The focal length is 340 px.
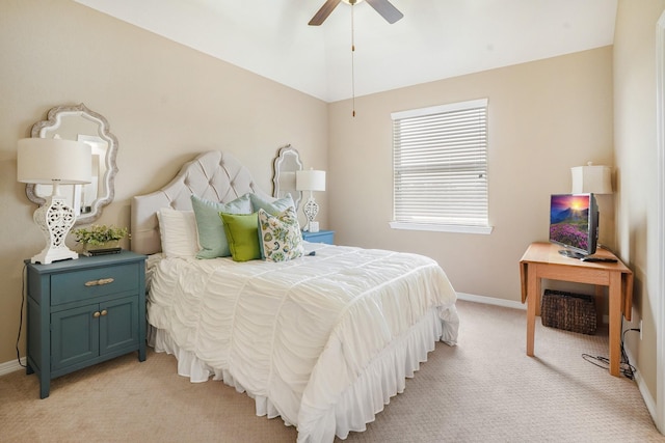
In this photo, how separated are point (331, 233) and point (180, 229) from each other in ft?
6.43

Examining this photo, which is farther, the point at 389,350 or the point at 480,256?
the point at 480,256

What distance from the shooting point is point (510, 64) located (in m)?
3.59

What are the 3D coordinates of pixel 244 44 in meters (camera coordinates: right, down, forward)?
(-0.92, -1.87, 3.54)

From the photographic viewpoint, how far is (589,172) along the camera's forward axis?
115 inches

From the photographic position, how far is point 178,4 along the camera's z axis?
292cm

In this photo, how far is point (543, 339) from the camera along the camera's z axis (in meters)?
2.89

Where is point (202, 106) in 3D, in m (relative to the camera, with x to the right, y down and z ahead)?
(-1.31, -1.16, 3.38)

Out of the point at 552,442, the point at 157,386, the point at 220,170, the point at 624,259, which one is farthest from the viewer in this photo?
the point at 220,170

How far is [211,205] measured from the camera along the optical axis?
280 centimetres

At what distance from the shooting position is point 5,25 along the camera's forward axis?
7.27ft

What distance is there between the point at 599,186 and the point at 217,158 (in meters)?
3.49

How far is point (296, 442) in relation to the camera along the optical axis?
1621 mm

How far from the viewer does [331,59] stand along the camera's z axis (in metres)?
4.34

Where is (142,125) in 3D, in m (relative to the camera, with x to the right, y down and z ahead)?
(-1.65, -0.84, 2.93)

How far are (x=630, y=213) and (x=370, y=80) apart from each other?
3.11m

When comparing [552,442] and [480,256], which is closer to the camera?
[552,442]

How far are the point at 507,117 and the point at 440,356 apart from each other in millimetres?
2629

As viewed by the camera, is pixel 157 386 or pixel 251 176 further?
pixel 251 176

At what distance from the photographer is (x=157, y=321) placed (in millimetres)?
2516

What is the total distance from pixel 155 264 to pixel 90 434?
1.23 m

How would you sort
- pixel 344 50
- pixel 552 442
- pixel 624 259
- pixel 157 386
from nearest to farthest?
pixel 552 442
pixel 157 386
pixel 624 259
pixel 344 50

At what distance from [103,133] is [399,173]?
3223 millimetres
